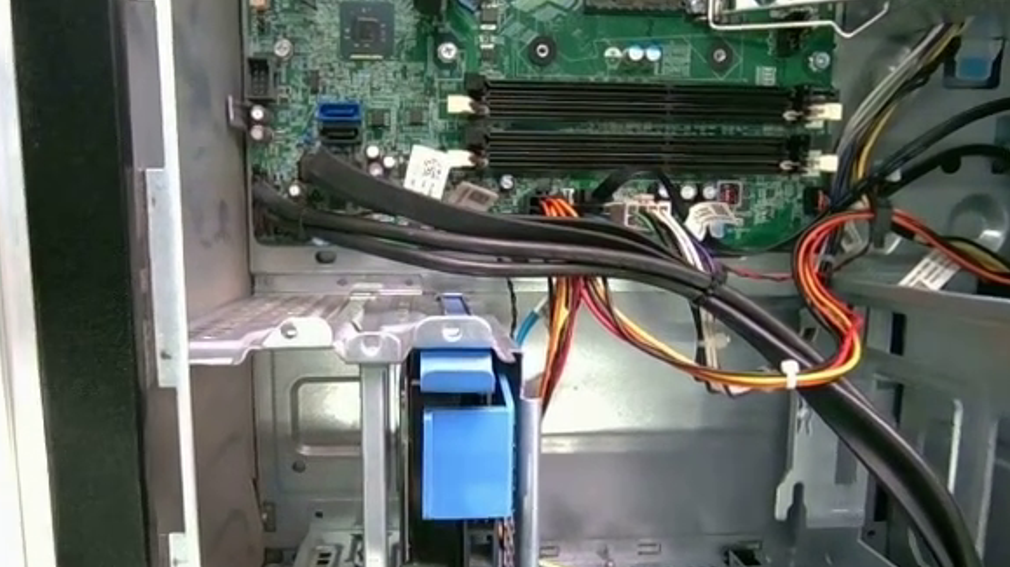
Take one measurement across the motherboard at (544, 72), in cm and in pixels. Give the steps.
Physical size ≈ 24.3 cm
Opposite edges: (246, 72), (831, 72)
Size in the image = 831 - 246 = 585 px
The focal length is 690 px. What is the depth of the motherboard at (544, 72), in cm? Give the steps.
Distance = focal length · physical size / size in the image = 690 · 24.3 / 585 = 28.7 cm
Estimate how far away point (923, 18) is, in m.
0.273
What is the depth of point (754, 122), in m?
0.288
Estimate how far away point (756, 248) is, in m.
0.294
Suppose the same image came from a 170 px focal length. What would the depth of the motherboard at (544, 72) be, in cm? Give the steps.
Distance = focal length · physical size / size in the image = 170 · 24.3 / 585 = 7.1 cm
